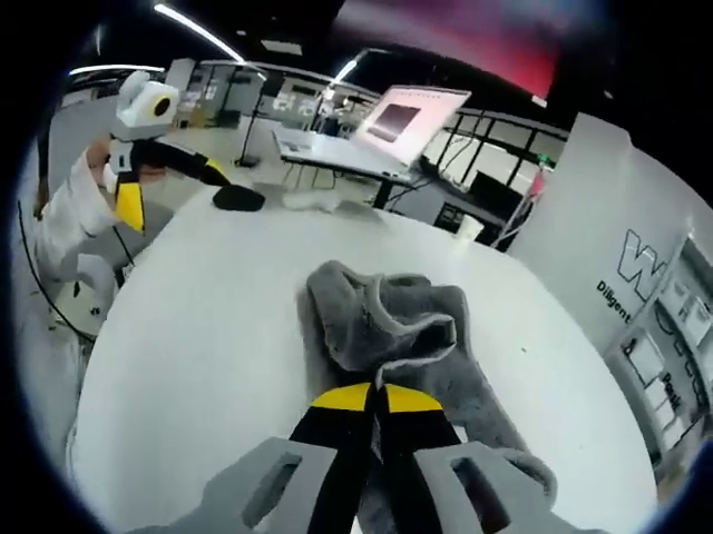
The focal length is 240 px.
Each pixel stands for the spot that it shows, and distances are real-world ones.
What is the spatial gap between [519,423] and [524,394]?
0.155 feet

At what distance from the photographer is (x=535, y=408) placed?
0.18 m

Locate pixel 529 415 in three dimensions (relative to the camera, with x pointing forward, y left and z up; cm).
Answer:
(17.0, -17.6, -15.2)

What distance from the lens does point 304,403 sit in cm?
16.5

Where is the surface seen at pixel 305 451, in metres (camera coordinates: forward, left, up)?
(0.052, 0.017, -0.051)

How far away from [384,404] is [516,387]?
0.22 metres

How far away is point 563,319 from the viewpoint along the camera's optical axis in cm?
38.8

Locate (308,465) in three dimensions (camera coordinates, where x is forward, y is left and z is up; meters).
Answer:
(0.045, 0.015, -0.051)

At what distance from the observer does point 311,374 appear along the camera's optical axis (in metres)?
0.19

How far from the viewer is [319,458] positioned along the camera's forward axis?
49 mm

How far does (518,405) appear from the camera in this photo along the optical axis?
0.18 meters

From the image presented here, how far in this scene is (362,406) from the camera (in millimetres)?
82

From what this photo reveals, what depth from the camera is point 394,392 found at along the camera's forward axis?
0.314 feet

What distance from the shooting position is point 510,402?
0.617ft
